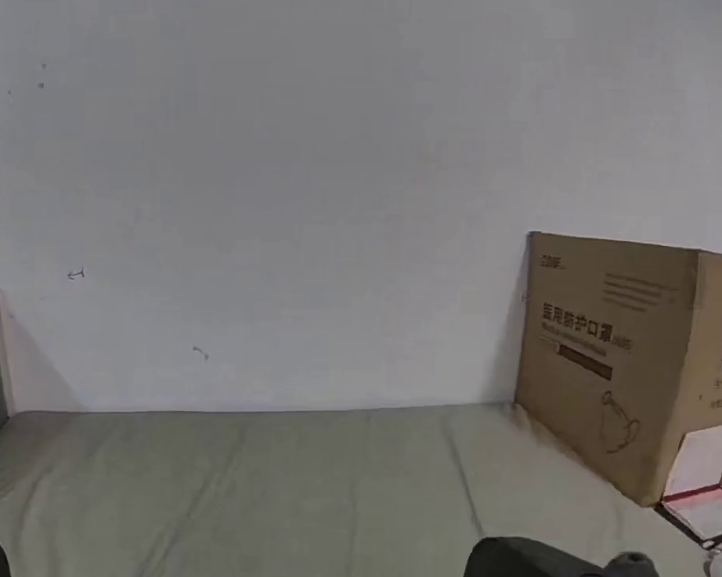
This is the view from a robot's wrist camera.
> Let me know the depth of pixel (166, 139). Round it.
102 centimeters.
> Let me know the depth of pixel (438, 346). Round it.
124 centimeters.
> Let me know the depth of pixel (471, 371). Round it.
128 centimeters.
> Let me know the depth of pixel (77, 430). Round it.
91 centimeters.
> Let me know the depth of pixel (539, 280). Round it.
123 centimeters.
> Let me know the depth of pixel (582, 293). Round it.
104 centimeters.
